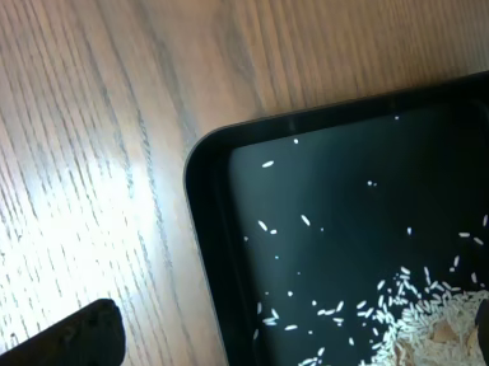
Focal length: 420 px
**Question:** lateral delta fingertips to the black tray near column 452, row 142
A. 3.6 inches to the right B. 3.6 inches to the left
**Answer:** A

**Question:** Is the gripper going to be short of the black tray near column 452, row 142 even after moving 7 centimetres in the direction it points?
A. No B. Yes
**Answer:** B

